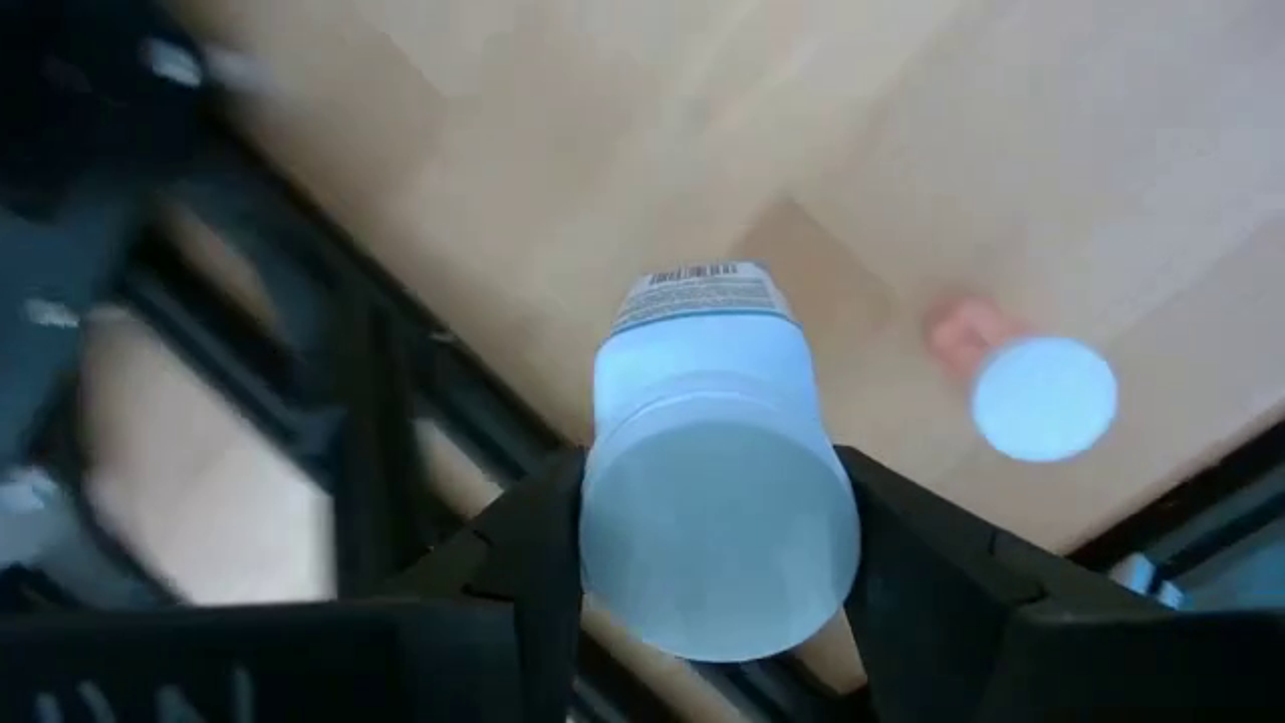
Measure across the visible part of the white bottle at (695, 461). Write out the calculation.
True span ~ 3.4 cm
Endpoints: (587, 461), (840, 461)
Span in pixels = 840 - 587 = 253 px
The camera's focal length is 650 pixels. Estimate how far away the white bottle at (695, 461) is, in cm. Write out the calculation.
Distance from the camera = focal length * true span / span in pixels = 650 * 3.4 / 253 = 8.7 cm
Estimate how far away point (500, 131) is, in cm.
20.2
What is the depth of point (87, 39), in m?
0.192
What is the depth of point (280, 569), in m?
0.273
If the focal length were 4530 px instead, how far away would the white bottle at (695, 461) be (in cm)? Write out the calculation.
Distance from the camera = focal length * true span / span in pixels = 4530 * 3.4 / 253 = 60.9 cm
